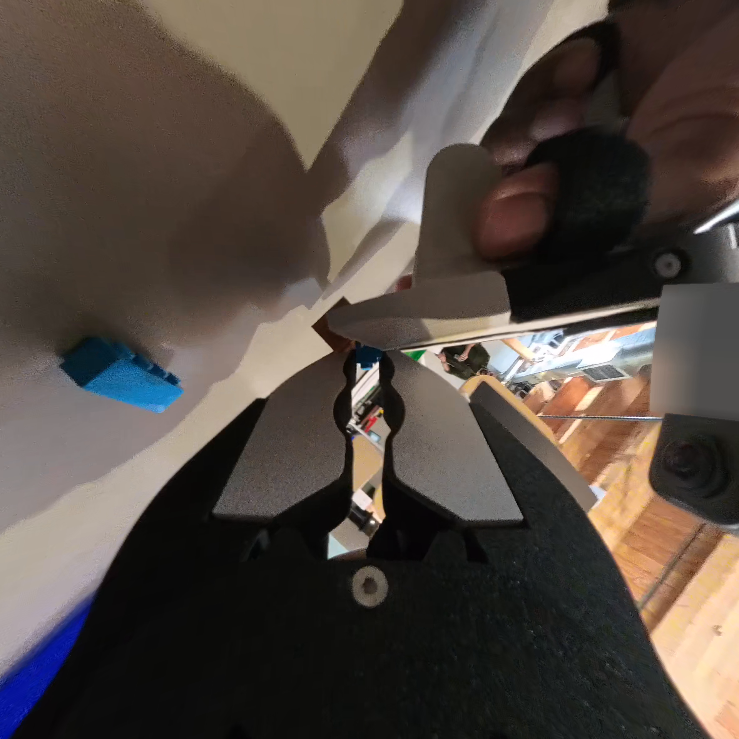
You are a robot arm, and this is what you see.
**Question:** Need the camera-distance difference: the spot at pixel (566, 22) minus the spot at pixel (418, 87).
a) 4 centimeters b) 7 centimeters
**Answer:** b)

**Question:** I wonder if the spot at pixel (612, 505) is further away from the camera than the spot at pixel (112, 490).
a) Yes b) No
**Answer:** a)

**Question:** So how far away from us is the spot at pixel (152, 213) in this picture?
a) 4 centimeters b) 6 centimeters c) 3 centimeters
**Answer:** b)

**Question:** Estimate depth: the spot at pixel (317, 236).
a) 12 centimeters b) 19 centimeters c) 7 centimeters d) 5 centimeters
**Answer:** a)

